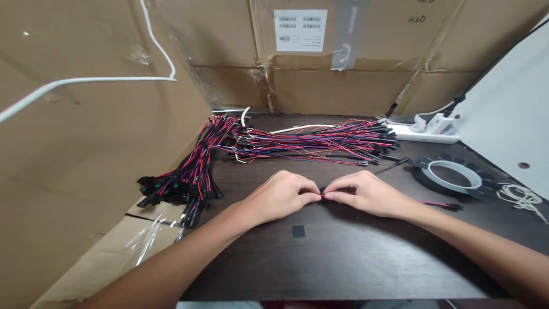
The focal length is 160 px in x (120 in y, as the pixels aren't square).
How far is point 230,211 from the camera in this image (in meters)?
0.217

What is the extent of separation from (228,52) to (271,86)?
0.429 feet

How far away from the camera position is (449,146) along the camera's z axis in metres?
0.358

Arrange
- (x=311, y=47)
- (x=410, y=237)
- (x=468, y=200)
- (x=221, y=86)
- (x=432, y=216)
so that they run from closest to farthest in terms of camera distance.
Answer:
1. (x=432, y=216)
2. (x=410, y=237)
3. (x=468, y=200)
4. (x=311, y=47)
5. (x=221, y=86)

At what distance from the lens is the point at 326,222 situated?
0.248 metres

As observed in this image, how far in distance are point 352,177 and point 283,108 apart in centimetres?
38.9

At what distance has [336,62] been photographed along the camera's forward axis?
34.7cm

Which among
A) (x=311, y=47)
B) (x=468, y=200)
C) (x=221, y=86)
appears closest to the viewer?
(x=468, y=200)

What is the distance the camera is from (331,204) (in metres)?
0.267

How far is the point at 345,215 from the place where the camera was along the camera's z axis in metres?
0.252

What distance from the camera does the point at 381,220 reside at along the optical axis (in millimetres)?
239

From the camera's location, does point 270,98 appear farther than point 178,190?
Yes

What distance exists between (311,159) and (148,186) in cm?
29.0

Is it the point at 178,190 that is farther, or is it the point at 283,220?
the point at 178,190

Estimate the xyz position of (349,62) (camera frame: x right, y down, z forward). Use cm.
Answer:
(16.7, -27.4, 34.1)

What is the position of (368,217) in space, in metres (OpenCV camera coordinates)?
(0.147, 0.130, 0.245)

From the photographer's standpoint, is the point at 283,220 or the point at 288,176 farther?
the point at 283,220

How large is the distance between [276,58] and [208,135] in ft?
0.964

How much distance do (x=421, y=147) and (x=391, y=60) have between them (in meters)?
0.272

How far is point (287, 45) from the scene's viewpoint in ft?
1.128

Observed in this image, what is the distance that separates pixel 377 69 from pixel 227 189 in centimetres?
47.3

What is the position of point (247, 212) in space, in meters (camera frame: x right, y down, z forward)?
(-0.031, 0.092, 0.205)

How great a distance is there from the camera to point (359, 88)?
1.311ft
